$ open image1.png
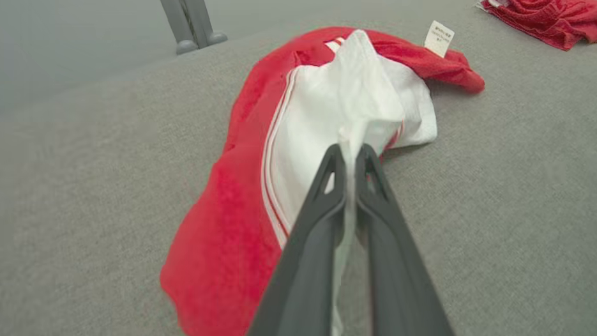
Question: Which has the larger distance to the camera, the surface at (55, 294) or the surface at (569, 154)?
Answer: The surface at (569, 154).

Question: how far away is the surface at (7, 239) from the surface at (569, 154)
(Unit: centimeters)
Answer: 45.6 centimeters.

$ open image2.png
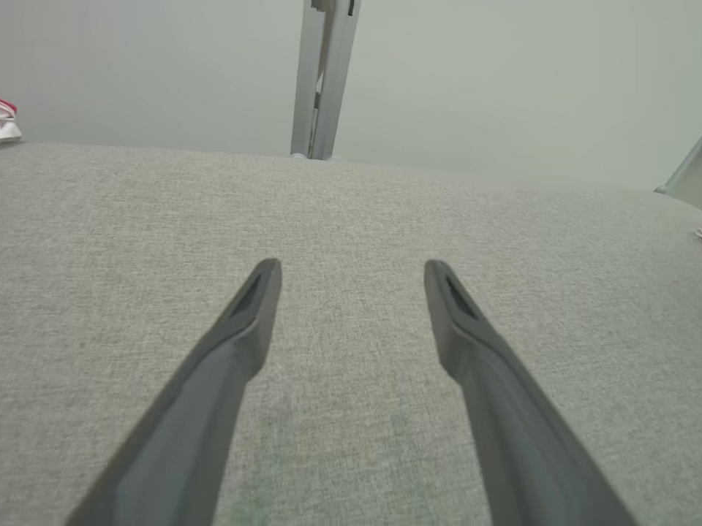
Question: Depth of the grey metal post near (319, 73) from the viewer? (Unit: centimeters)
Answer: 56.3 centimeters.

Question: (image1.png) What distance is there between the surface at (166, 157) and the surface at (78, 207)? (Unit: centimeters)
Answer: 6.9 centimeters.

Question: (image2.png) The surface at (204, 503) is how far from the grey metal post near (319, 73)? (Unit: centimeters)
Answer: 61.2 centimeters.

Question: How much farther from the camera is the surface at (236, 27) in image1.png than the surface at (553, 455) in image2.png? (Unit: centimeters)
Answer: 64.0 centimeters.

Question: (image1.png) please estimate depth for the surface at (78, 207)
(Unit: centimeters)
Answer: 25.0 centimeters.

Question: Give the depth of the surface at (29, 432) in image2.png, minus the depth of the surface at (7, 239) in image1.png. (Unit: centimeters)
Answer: -12.3 centimeters.

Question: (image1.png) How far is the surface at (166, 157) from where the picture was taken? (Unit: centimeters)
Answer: 27.3 centimeters.

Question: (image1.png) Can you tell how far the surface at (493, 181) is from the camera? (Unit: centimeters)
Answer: 23.8 centimeters.

